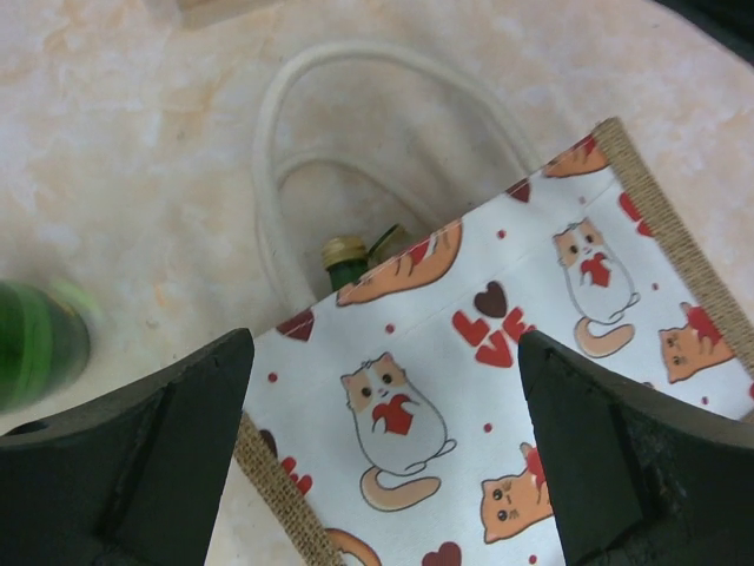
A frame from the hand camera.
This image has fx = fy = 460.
[request] left or right of the jaws: the green Perrier bottle at (43, 333)
A) left B) right
[reply] A
[request] Relative to the hand, does the white handle at (297, 294) fall on the left or right?
A) right B) left
[reply] B
[request] how far from the bag at (385, 445) are the gripper tips right now
A) 205mm B) 24mm C) 100mm D) 49mm
[reply] D
[request] how far do the fingers have to go forward to get to the green Perrier bottle at (43, 333)
A) 18mm B) 37mm
[reply] B
[request] Along the approach vector, what's the offset from the TCP to the white handle at (297, 294)?
A) 103mm B) 48mm
[reply] A
